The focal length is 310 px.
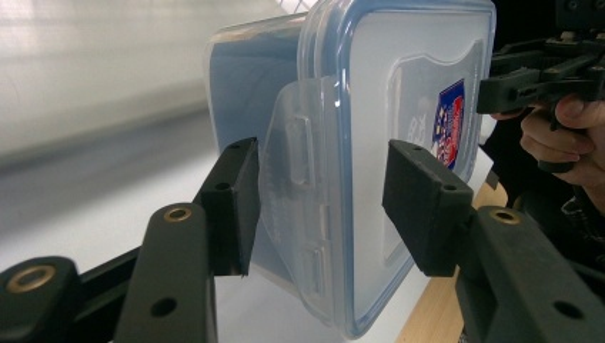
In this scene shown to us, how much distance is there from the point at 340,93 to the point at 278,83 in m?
0.03

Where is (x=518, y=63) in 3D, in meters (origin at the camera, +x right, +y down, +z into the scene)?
(0.173, -0.087, 0.246)

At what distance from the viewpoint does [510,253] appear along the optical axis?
0.06 meters

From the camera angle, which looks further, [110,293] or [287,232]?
[287,232]

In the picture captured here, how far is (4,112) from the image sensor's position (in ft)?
0.58

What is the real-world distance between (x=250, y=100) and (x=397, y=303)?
21.0 cm

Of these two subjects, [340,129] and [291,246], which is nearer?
[340,129]

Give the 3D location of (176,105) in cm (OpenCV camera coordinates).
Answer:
(-9.7, -5.1, 23.8)

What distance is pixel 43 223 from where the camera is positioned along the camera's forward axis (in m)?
0.17

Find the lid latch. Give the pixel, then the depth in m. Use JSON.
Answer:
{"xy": [300, 186], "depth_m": 0.119}

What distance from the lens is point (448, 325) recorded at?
0.874ft

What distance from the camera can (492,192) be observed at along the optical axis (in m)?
0.47

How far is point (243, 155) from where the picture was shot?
0.10 m

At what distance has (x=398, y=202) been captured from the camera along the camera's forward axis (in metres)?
0.10

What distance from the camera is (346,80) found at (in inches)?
3.77

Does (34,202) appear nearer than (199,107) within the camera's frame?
Yes

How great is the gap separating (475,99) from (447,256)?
18.5 cm

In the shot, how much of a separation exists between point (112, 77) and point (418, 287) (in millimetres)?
301
